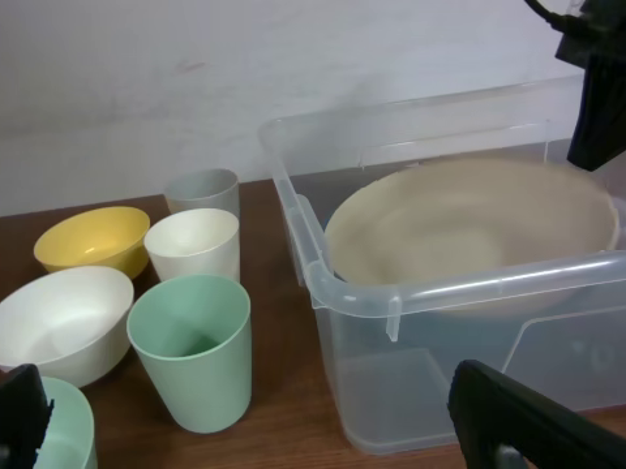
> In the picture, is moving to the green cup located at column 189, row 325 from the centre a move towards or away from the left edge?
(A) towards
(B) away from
A
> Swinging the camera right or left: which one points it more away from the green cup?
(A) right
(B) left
A
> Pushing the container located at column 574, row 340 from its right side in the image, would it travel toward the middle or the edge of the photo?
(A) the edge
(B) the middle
B
